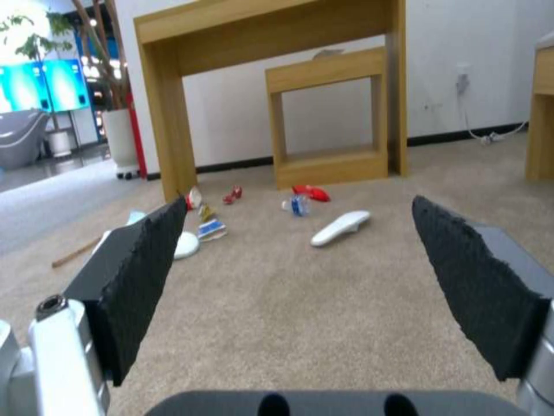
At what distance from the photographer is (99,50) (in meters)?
2.45

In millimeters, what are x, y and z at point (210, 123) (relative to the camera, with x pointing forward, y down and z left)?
(2145, -494, 503)

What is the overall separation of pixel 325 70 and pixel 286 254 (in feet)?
2.56

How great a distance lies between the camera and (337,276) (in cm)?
73.7

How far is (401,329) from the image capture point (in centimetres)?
54.7

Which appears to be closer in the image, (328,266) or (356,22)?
(328,266)

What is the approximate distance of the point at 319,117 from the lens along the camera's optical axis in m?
1.98

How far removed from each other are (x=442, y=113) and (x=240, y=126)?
1399 millimetres

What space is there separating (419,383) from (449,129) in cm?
177.0

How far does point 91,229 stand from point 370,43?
183.5 cm

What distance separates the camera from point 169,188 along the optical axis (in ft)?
5.39

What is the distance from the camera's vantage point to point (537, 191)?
38.36 inches

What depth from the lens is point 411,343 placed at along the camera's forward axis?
51.4 cm

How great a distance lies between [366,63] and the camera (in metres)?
1.28

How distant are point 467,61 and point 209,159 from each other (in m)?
1.85

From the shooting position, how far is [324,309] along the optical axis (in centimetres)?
63.5

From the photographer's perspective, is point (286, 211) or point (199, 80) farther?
point (199, 80)

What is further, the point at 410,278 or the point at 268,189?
the point at 268,189

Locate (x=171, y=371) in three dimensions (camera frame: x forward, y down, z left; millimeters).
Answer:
(551, 242, 208)

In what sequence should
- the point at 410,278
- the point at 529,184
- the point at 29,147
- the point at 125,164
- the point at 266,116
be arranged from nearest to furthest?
1. the point at 410,278
2. the point at 529,184
3. the point at 266,116
4. the point at 125,164
5. the point at 29,147

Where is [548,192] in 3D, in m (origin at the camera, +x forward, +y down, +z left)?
(0.953, -0.044, -0.952)

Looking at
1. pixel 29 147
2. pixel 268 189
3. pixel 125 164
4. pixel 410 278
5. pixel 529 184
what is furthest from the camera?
pixel 29 147

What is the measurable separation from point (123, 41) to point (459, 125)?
246.6 cm
